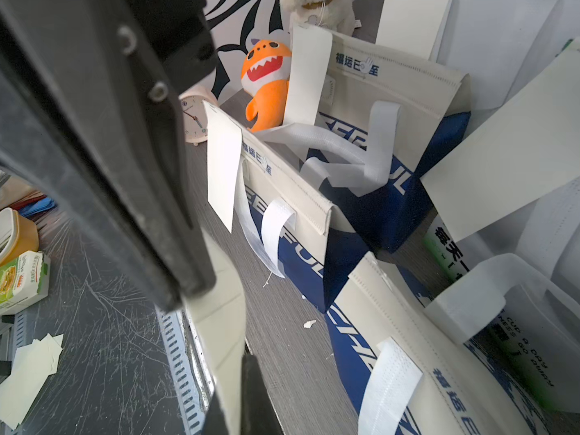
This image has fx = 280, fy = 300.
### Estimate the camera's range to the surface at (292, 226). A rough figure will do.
In this image, the depth of the surface at (292, 226) is roughly 28 cm.

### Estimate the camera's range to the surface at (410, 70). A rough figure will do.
In this image, the depth of the surface at (410, 70) is roughly 26 cm.

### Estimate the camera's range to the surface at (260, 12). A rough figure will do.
In this image, the depth of the surface at (260, 12) is roughly 68 cm.

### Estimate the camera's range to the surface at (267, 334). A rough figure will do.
In this image, the depth of the surface at (267, 334) is roughly 44 cm.

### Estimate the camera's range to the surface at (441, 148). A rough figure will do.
In this image, the depth of the surface at (441, 148) is roughly 30 cm.

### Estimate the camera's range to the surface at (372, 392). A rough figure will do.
In this image, the depth of the surface at (372, 392) is roughly 21 cm.

